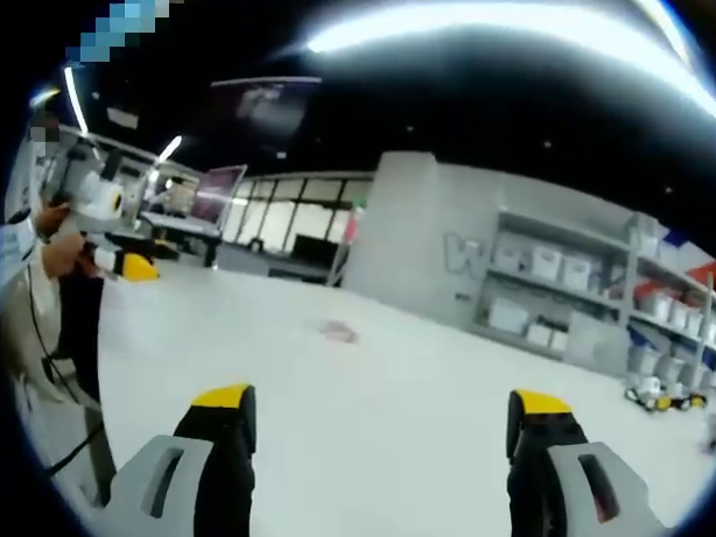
1. Does the spot at pixel x=181, y=386 appear closer to the camera than the spot at pixel x=292, y=225 in this picture? (Y/N)
Y
2. From the camera's point of view, is the spot at pixel x=568, y=348 more than 0.6 meters away? (Y/N)
Y
3. what is distance of the spot at pixel x=437, y=298 to the camera
Give it in meters.
2.73 meters
4. For the log: distance between the spot at pixel x=568, y=348 and the spot at pixel x=437, y=298 (meters)?
1.94 meters
